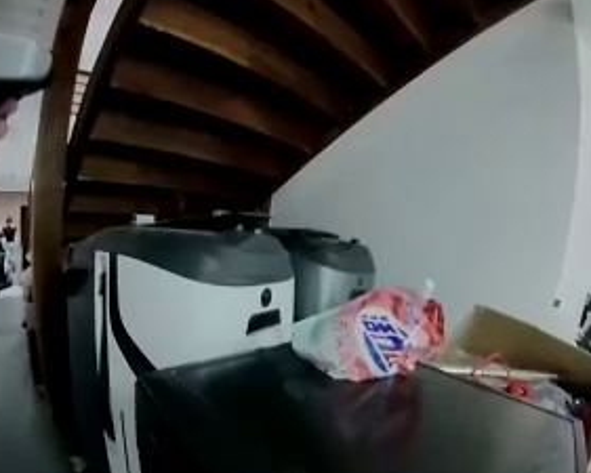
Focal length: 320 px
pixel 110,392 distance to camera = 72cm
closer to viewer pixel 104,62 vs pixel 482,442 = Pixel 482,442
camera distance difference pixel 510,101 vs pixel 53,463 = 45cm
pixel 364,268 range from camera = 145cm
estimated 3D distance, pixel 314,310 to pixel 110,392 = 86cm
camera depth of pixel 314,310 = 132cm
